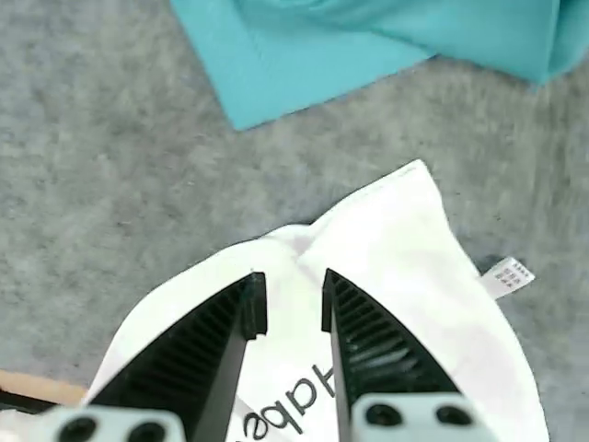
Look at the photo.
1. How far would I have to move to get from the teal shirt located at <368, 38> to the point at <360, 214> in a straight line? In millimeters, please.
59 mm
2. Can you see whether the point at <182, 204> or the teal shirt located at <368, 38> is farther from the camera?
the point at <182, 204>
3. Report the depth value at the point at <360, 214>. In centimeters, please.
15.1 cm
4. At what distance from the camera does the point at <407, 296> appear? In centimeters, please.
16.3 cm
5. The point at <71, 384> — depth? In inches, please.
8.5 in
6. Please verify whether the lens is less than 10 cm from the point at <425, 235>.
no
